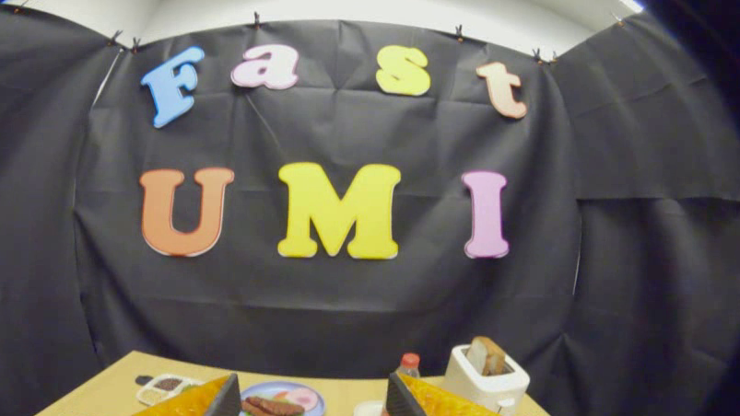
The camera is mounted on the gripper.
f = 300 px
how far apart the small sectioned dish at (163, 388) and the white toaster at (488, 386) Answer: 72.0 centimeters
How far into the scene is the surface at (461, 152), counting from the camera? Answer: 89.3 centimeters
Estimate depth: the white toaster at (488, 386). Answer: 41.1 centimeters
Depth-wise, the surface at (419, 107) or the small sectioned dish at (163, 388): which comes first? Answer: the small sectioned dish at (163, 388)
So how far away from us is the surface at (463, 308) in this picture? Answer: 83.8 centimeters
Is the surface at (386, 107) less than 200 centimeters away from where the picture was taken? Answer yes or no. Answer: yes
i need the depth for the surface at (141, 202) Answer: 75.0 centimeters
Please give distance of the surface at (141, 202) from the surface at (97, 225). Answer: 19.3 centimeters
